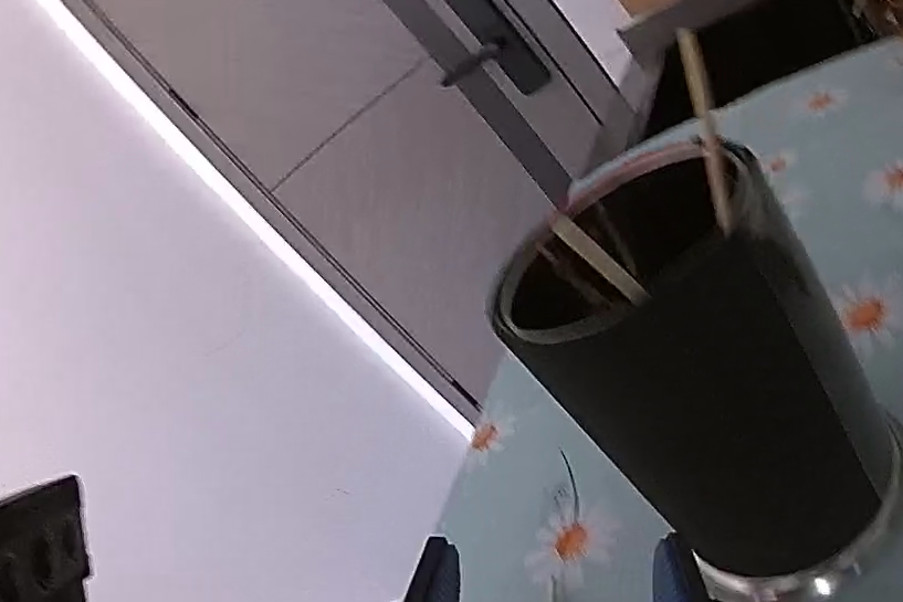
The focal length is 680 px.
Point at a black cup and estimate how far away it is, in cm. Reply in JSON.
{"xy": [726, 397], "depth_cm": 20.5}
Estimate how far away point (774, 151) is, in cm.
53.6
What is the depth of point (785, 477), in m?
0.229
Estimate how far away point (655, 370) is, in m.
0.198
